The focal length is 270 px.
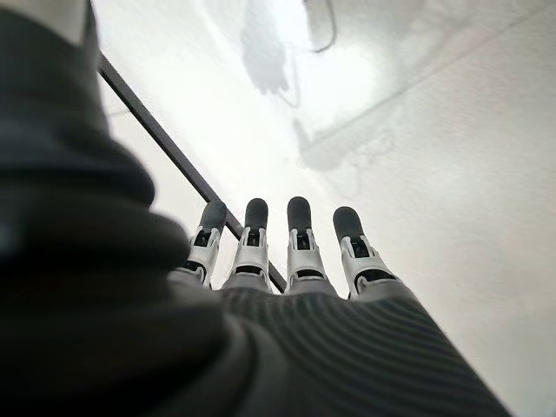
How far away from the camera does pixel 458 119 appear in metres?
0.559

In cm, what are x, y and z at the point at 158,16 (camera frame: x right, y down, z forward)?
(-20.9, -36.4, 58.2)

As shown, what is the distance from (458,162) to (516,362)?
58.1 centimetres

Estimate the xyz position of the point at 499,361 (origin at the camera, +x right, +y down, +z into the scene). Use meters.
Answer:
(0.630, 0.448, 0.728)

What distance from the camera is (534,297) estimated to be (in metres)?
0.663

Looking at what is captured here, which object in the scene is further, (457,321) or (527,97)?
(457,321)

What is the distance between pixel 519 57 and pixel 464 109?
11.3 centimetres

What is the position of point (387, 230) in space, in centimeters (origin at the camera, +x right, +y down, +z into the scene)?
(30.8, 9.5, 66.4)

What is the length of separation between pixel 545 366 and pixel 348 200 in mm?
685

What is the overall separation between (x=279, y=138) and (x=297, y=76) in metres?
0.133

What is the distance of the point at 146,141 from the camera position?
575 millimetres

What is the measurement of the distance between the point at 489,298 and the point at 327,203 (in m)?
0.454

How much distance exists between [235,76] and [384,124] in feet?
1.094

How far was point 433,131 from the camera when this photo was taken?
574 millimetres

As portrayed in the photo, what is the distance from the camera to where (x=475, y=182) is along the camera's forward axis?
0.598 m

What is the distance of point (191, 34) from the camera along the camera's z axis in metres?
0.583

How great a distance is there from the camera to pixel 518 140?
556 millimetres

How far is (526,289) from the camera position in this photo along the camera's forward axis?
66.0 cm

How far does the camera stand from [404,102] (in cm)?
56.3
